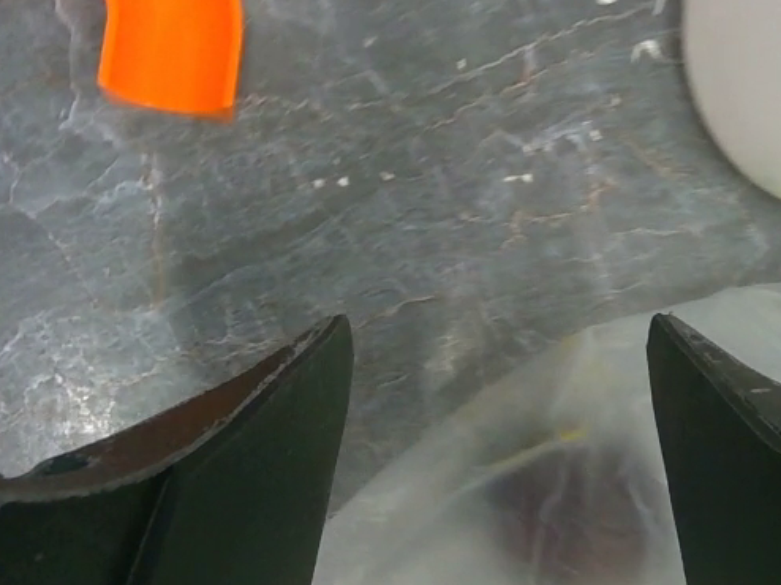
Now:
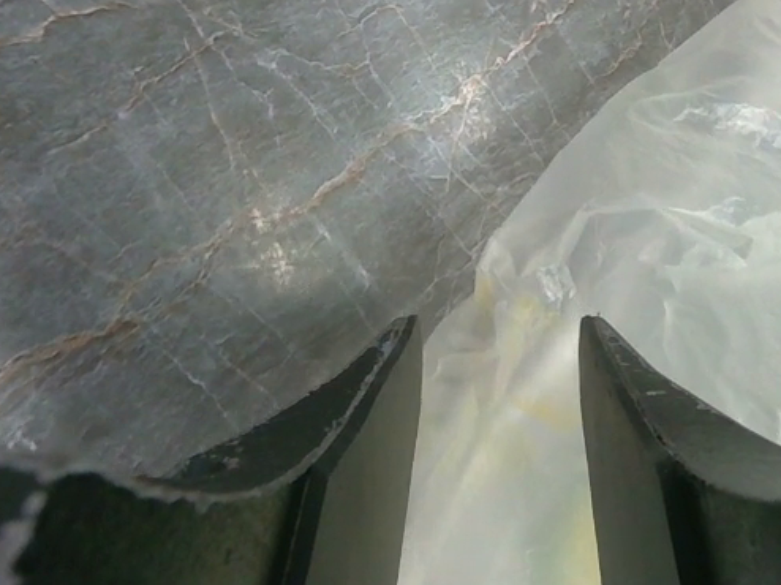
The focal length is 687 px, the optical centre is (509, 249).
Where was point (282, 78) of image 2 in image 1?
[529, 350]
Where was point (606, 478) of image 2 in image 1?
on the gripper
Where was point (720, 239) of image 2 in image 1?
out of view
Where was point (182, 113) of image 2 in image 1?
[462, 367]
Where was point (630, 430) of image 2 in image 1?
on the gripper
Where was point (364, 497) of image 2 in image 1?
on the gripper
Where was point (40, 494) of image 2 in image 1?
on the gripper
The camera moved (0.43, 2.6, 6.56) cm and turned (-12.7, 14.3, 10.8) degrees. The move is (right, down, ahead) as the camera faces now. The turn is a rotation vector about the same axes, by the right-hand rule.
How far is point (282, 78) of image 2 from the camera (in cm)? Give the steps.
In image 1: (529, 350)
Lens distortion: small
Without the rotation = (529, 350) rotated by (12.7, -14.3, -10.8) degrees = (360, 208)
Disparity in y = 208 − 78 = 130 px
Pixels from centre = 208 − 249 = -41 px
Depth = (focal length × move down − pixels from centre × move ahead) / disparity = (687 × 2.6 − (-41) × 6.56) / 130 = (1786.2 − (-268.96)) / 130 = 2055.16 / 130 = 15.8 cm
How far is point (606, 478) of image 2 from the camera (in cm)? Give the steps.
In image 1: it moves with the camera, so can't triangulate
Depth ≈ 11.4 cm
